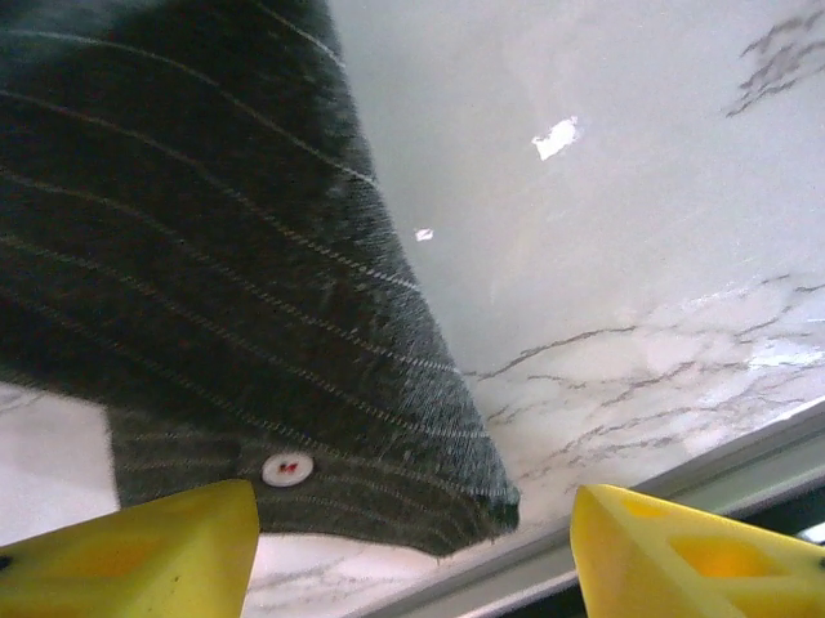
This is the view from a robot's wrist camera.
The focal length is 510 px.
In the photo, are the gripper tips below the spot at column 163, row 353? yes
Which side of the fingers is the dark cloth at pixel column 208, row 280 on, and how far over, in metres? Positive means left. +0.034
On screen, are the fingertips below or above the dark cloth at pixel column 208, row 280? below
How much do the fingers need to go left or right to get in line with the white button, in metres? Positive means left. +0.031
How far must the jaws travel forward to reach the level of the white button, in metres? 0.024
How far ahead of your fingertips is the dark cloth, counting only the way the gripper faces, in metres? 0.008
